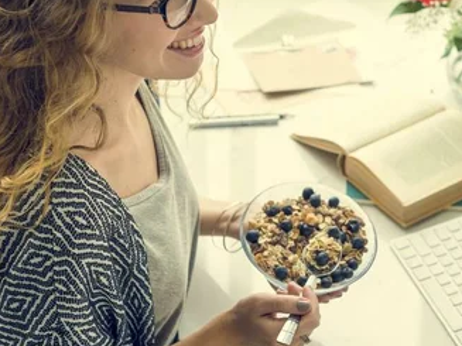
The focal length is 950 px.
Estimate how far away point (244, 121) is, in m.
1.675
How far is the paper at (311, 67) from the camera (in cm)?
179.4
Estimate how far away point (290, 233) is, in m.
1.299
